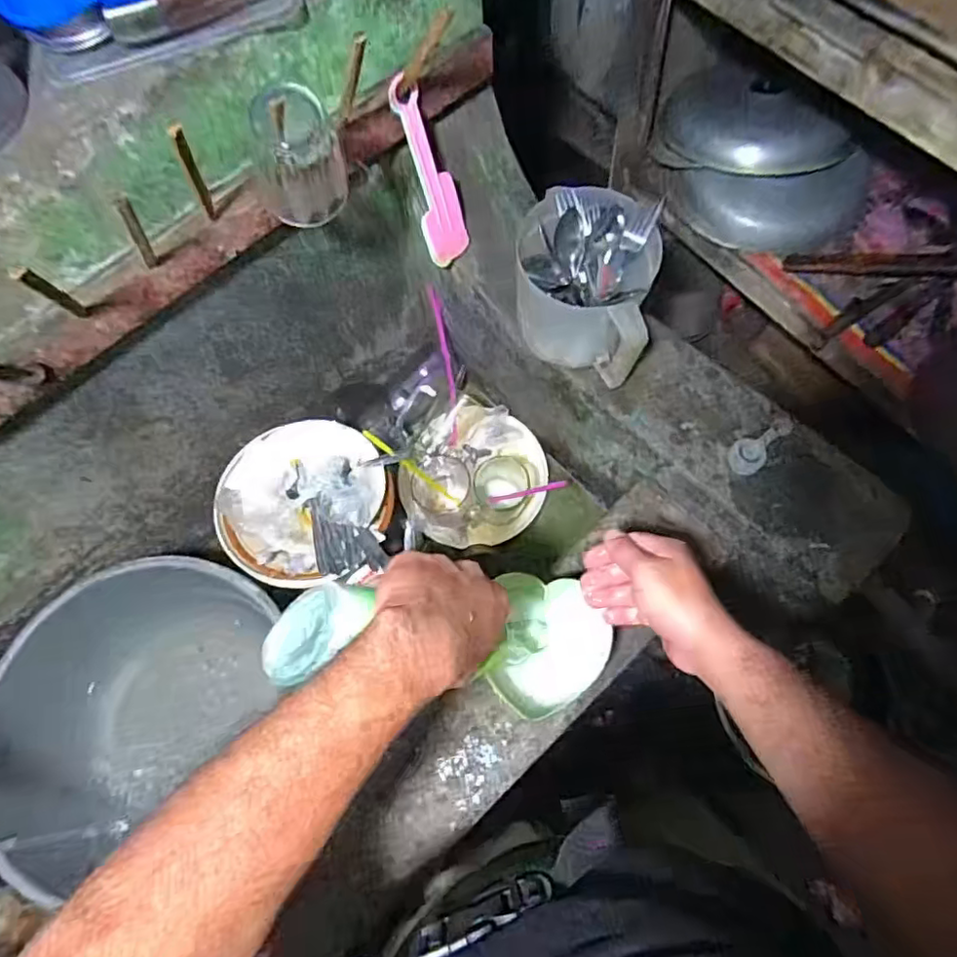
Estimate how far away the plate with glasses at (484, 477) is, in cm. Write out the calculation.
Edge pixels: (465, 394), (465, 549)
Actual size: about 22.9 cm
Size in the image = 549 - 394 = 155 px
Focal length: about 620 px
Distance from the camera = focal length * actual size / size in the image = 620 * 22.9 / 155 = 91.6 cm
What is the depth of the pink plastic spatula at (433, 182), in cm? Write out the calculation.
Edge pixels: (401, 72), (451, 264)
Actual size: about 20.6 cm
Size in the image = sqrt((451 - 401)^2 + (264 - 72)^2) = 198 px
Distance from the camera = focal length * actual size / size in the image = 620 * 20.6 / 198 = 64.5 cm
